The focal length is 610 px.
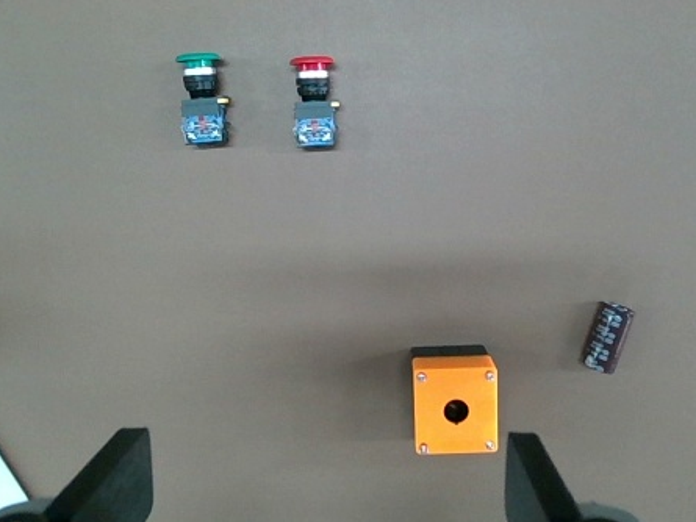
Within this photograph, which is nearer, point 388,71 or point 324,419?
point 388,71

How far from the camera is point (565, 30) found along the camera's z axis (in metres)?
0.521

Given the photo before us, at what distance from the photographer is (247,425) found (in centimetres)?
60.9

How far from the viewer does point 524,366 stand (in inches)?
22.87

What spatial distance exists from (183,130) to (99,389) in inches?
10.75

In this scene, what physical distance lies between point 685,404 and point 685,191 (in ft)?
0.680

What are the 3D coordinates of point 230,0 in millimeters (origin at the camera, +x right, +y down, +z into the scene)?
(-105, -234, 535)

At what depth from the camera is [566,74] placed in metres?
0.528

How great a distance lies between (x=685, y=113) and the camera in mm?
527

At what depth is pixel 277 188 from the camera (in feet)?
1.850

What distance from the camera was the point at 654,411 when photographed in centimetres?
58.1

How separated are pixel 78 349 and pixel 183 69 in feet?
0.949

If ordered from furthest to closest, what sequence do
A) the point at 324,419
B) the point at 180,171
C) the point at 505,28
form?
the point at 324,419, the point at 180,171, the point at 505,28

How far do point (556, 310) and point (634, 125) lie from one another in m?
0.185

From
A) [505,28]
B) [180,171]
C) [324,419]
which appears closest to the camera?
[505,28]

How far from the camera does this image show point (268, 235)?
1.879 feet

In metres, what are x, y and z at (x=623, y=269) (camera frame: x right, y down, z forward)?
(0.259, 0.008, 0.558)

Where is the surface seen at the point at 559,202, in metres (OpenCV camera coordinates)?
(0.196, -0.054, 0.550)

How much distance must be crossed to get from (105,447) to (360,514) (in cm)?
52.7

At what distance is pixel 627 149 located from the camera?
1.761 ft

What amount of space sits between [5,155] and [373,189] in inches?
13.64

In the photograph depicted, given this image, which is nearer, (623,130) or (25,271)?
(623,130)

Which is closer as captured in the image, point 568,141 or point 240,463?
point 568,141
